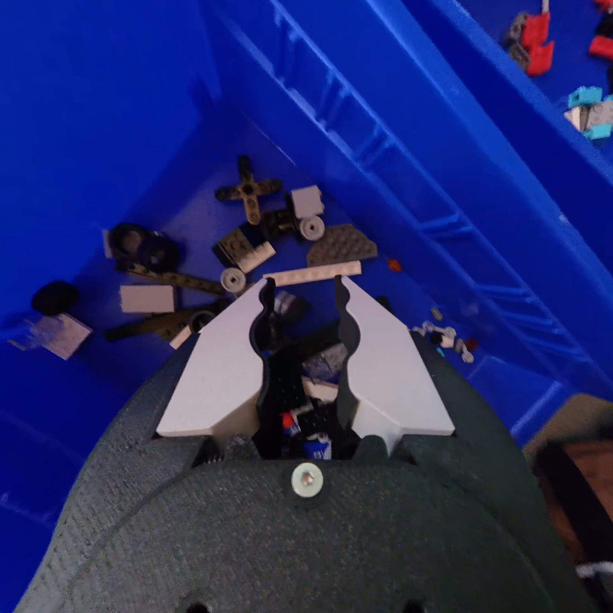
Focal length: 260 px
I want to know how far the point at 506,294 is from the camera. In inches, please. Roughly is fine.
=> 5 in
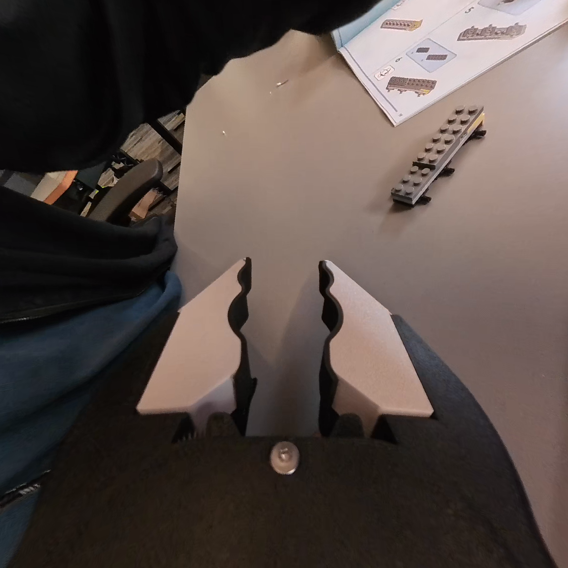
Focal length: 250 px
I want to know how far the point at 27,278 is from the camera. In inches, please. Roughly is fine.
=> 8 in
